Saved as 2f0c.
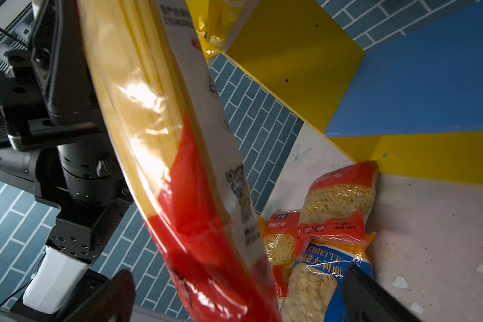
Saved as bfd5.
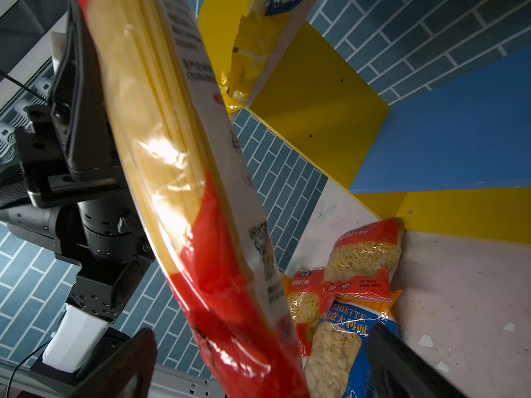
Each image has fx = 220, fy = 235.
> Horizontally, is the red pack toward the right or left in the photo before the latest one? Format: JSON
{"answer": "right"}
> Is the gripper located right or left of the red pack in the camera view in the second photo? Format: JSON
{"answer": "left"}
